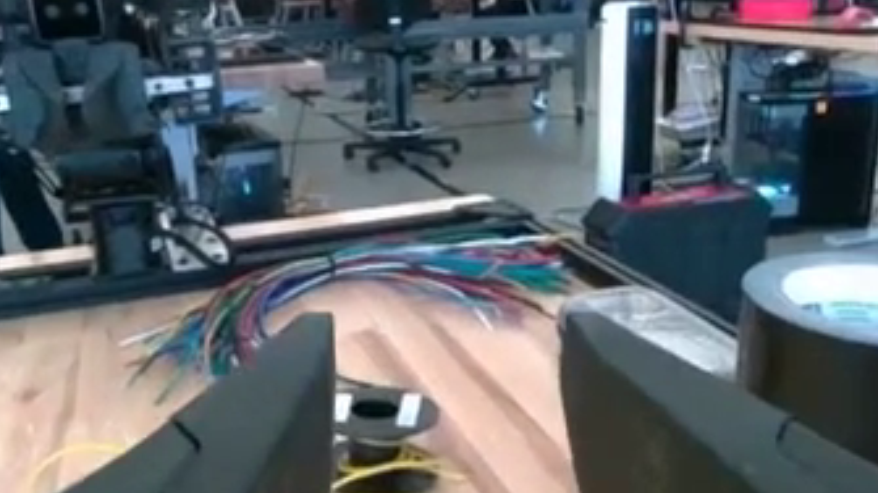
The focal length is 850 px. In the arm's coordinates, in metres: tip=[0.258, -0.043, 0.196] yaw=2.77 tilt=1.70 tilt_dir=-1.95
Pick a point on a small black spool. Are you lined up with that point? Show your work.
Small black spool: at (386, 415)
Going straight down, the gripper lands: below the image
Gap right in the image: about -0.013 m
Gap up in the image: about 0.309 m
Image right, in the arm's axes = (cos(yaw), sin(yaw)) = (cos(2.77), sin(2.77)) = (-0.932, 0.363)
Image up, in the arm's axes = (-sin(yaw), cos(yaw)) = (-0.363, -0.932)
Move = gap right * image right + gap up * image up = -0.013 * (-0.932, 0.363) + 0.309 * (-0.363, -0.932) = (-0.100, -0.293) m
Target = tip + move = (0.258, -0.043) + (-0.100, -0.293) = (0.158, -0.336) m
Length of the move = sqrt((-0.100)^2 + (-0.293)^2) = 0.310 m
Lined up (within 0.02 m)? 0.310 >= 0.02, so no
